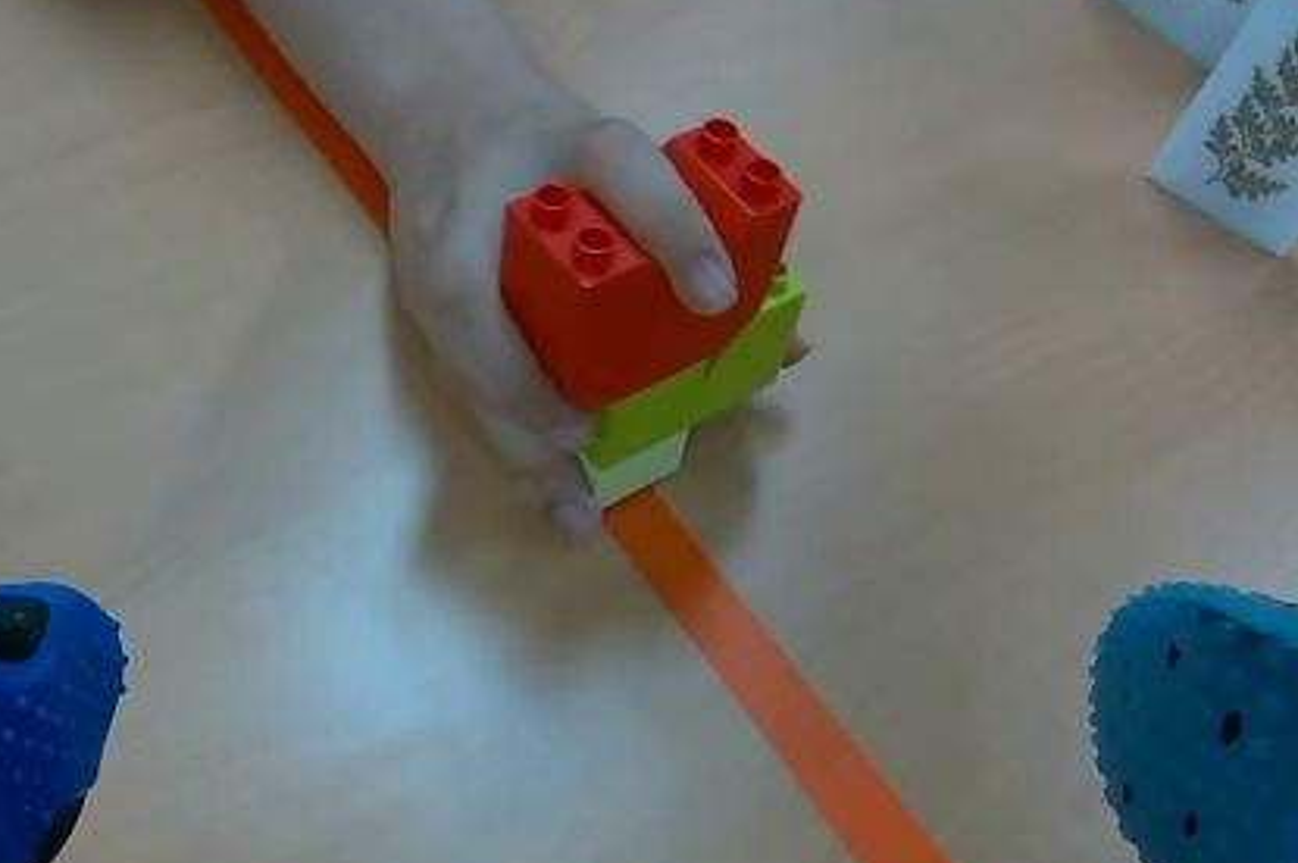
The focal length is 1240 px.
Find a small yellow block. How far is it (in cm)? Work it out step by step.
Pixel: (745, 364)
Endpoints: (706, 418), (807, 286)
Apparent span = √((807 − 706)² + (418 − 286)²) = 166 px
Actual span ≈ 4.5 cm
Distance from the camera = focal length × actual span / apparent span = 1240 × 4.5 / 166 = 33.6 cm
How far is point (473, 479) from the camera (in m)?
0.358
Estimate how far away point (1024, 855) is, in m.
0.314
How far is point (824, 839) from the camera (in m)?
0.312
